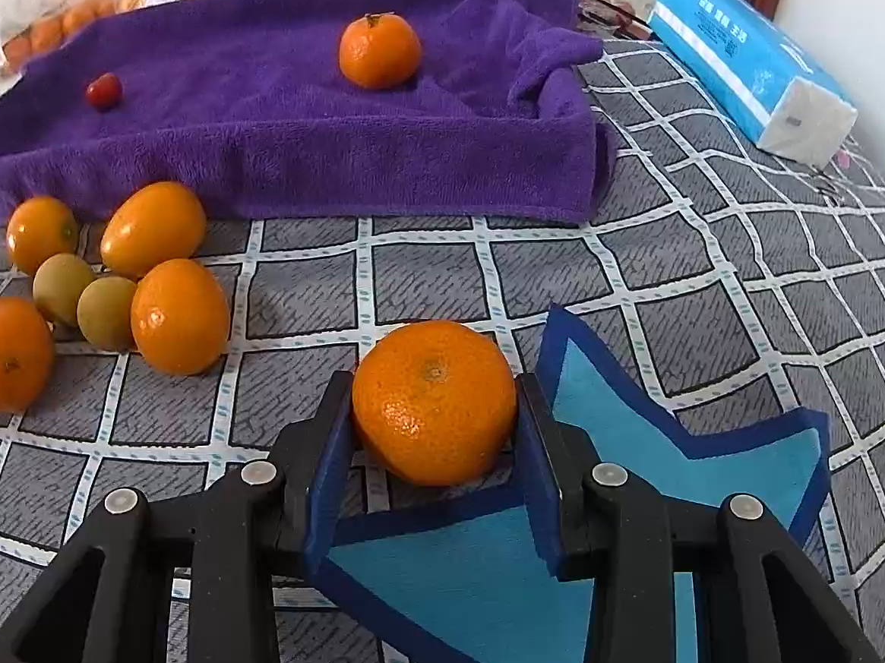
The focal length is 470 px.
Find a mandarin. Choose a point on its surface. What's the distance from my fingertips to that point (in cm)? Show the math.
Where the fingertips would meet: at (437, 395), depth ≈ 12.9 cm
Mandarin: at (433, 403), depth ≈ 9.5 cm
Forward = object depth - fingertip depth = 9.5 - 12.9 = -3.4 cm
Right of the fingertips ≈ -0.1 cm
Down from the fingertips ≈ -0.8 cm
Straight-line distance = √(forward² + right² + down²) = √((-3.4)² + (-0.1)² + (-0.8)²) = 3.5 cm
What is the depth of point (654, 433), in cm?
11.7
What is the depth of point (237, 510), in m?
0.063
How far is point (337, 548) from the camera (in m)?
0.093
